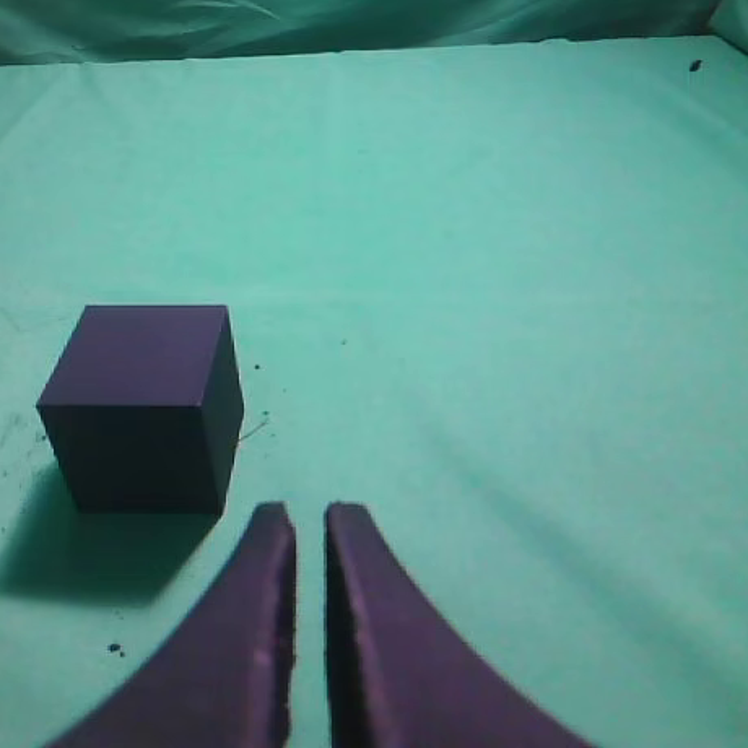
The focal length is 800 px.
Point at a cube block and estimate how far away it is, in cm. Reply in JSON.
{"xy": [142, 405], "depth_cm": 25.8}
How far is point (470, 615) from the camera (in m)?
0.25
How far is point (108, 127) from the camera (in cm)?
58.8
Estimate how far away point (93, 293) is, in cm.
41.2
